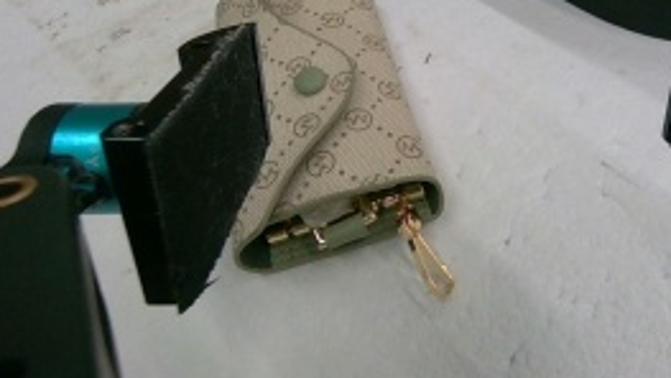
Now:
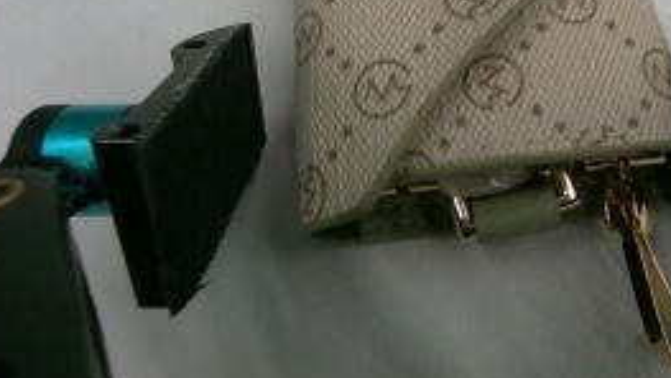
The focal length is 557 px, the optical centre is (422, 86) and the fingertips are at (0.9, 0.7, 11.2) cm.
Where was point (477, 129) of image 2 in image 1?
[314, 186]
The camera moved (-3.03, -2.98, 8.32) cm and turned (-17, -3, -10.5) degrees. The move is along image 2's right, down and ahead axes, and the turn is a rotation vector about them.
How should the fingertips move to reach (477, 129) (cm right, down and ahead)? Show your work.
Match in image 1: (314, 186)
Lens distortion: small
With the camera's turn undone = (314, 186) rotated by (17, 3, 10.5) degrees = (343, 2)
Parallax in x = 343 - 477 = -134 px
Pixels from centre = 343 - 422 = -79 px
Depth = (focal length * move right - pixels from centre * move ahead) / parallax = (557 * (-3.03) - (-79) * 8.32) / (-134) = (-1687.71 - (-657.28)) / (-134) = -1030.43 / (-134) = 7.7 cm
Right of the camera = (x - centre x) * depth / focal length = (477 - 422) * 7.7 / 557 = 0.8 cm
Down from the camera = (y - centre y) * depth / focal length = (129 - 86) * 7.7 / 557 = 0.6 cm
From the fingertips = (right, down, depth) - fingertips = (0.8, 0.6, 7.7) - (0.9, 0.7, 11.2) = (-0.1, -0.1, -3.5) cm
Would closing now pinch that exact spot? maybe
